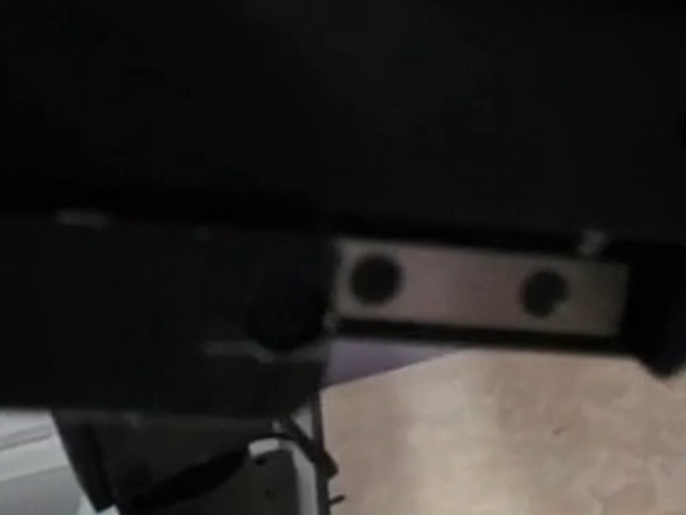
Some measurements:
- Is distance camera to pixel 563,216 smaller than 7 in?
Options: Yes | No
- Yes
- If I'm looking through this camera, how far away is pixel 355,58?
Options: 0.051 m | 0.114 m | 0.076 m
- 0.114 m
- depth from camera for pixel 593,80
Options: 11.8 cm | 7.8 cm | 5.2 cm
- 11.8 cm
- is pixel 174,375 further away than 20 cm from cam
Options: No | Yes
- No
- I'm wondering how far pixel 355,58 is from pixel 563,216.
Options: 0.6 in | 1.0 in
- 1.0 in
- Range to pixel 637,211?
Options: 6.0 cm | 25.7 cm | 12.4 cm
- 12.4 cm
